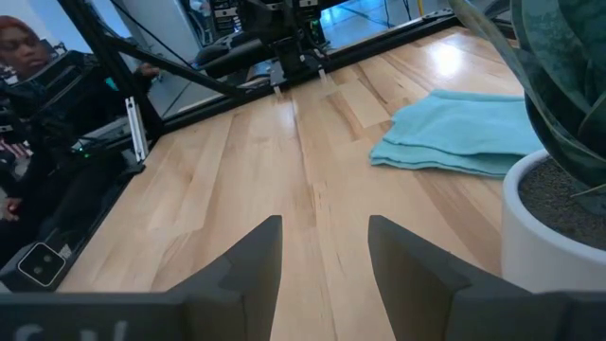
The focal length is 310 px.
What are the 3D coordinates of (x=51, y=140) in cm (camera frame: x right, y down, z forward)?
(-60.3, -7.6, 73.5)

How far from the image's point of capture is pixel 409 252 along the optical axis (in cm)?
7.6

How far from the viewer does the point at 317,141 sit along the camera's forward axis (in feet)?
1.486

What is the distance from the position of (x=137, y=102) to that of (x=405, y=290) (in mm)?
754

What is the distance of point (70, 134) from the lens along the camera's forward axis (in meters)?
0.761

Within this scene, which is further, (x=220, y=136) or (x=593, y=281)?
(x=220, y=136)

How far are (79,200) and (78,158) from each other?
23.6cm

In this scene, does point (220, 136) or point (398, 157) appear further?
point (220, 136)

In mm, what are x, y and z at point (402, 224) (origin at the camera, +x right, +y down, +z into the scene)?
(92, 47, 275)

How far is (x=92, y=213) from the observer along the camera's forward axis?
52.2 cm

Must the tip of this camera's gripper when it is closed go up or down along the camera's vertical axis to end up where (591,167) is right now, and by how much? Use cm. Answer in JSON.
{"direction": "up", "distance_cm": 2.0}

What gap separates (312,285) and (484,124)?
0.250 metres

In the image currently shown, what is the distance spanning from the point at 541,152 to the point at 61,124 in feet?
3.051

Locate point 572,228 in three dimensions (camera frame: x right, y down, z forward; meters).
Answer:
(0.131, 0.027, 0.146)

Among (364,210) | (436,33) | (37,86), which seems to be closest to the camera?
(364,210)

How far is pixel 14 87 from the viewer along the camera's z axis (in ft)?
2.244

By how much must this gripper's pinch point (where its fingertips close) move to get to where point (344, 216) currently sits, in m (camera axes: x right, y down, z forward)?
(0.033, 0.026, 0.199)

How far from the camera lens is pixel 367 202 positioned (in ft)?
1.029

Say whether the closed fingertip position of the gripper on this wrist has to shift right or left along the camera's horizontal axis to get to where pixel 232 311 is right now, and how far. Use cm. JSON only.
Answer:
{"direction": "left", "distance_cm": 2.2}

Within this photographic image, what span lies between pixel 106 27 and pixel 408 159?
66.3 centimetres

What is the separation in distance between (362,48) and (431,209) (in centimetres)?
53.2

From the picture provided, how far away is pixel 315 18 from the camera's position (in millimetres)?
543

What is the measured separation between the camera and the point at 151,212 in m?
0.452

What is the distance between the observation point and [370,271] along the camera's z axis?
9.74 inches

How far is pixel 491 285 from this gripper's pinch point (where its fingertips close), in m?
0.056

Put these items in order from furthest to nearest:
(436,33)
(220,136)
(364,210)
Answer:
(436,33)
(220,136)
(364,210)

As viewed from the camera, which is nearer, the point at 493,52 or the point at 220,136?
the point at 493,52
